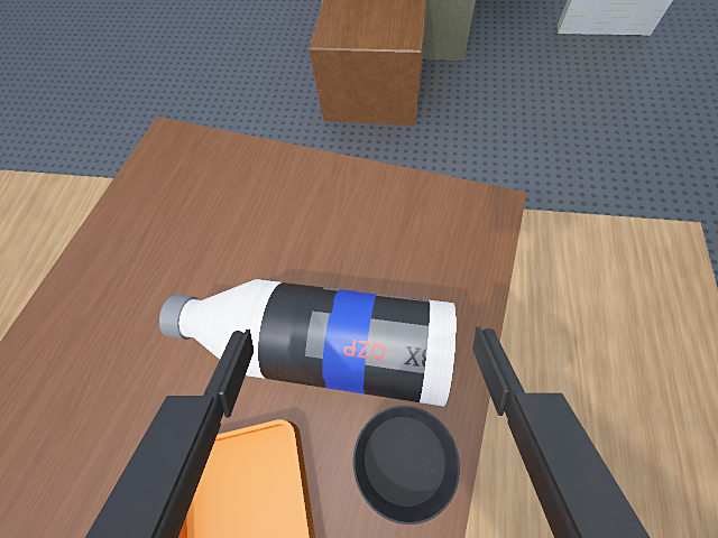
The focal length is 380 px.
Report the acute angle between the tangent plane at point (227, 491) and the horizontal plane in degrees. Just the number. 0
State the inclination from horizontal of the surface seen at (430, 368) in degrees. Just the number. 30
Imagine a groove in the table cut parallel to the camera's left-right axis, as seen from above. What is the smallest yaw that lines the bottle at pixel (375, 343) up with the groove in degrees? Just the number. 9
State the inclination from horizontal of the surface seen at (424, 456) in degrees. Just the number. 0
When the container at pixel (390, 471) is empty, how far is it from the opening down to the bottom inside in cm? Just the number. 2.5
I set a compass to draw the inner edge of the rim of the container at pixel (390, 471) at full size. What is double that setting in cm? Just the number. 6.0
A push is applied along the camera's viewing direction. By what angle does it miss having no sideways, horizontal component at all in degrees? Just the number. 25
